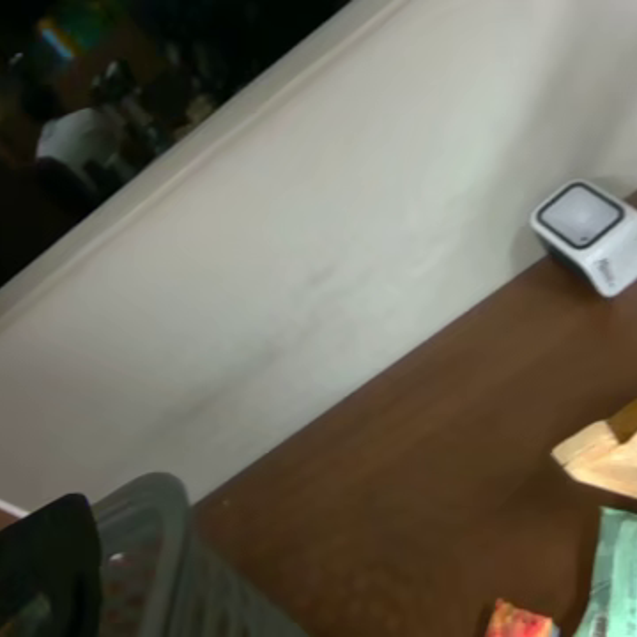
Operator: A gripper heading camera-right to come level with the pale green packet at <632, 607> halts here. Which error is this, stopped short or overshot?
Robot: Stopped short
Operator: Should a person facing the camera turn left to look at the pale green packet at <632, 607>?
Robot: Yes
